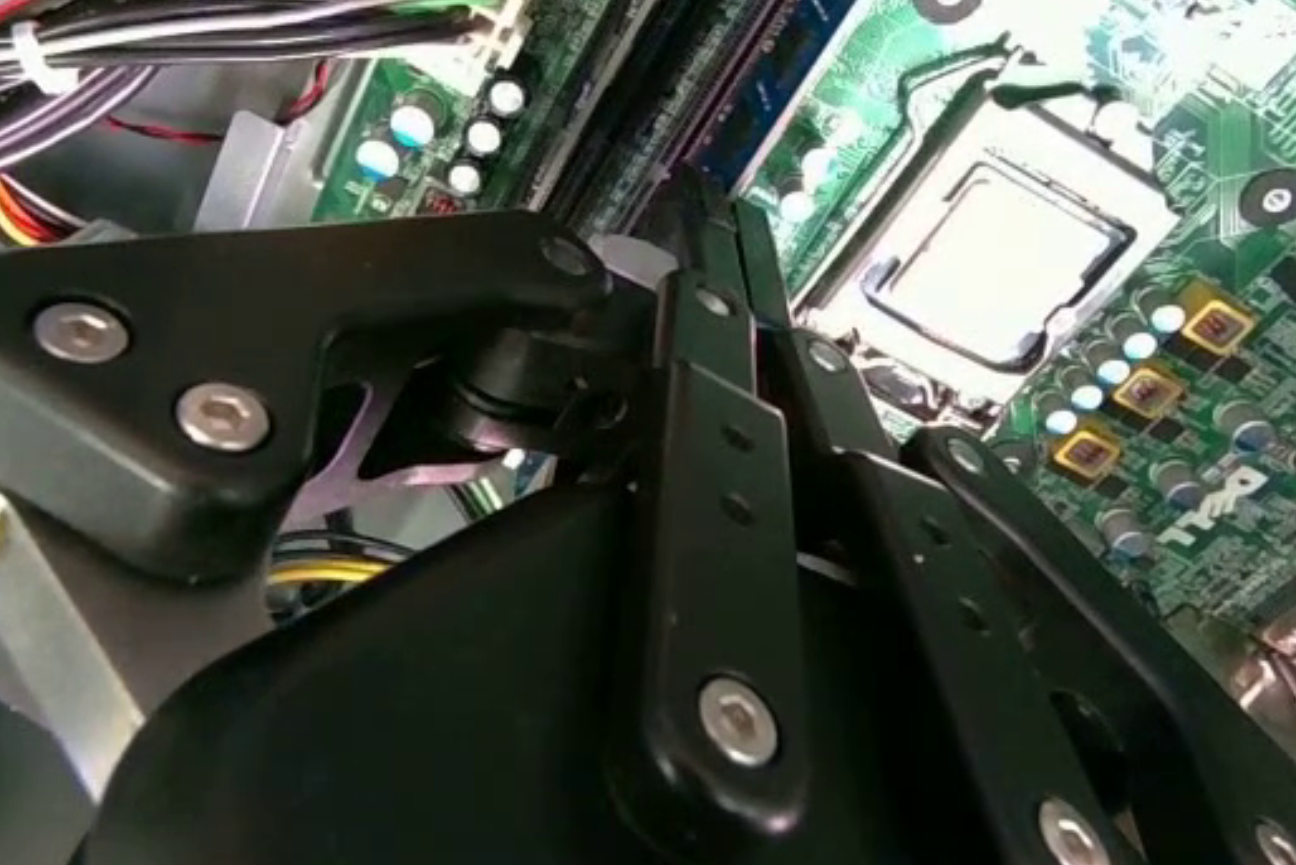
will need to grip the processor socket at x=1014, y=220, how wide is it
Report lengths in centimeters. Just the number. 5.5
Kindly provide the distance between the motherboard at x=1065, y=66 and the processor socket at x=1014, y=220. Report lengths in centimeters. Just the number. 2.8
